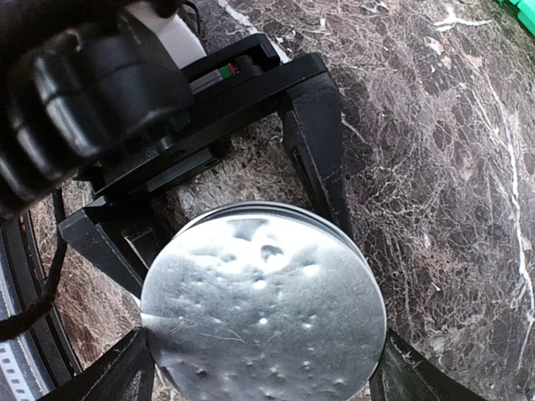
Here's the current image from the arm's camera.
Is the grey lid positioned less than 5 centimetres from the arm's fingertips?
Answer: yes
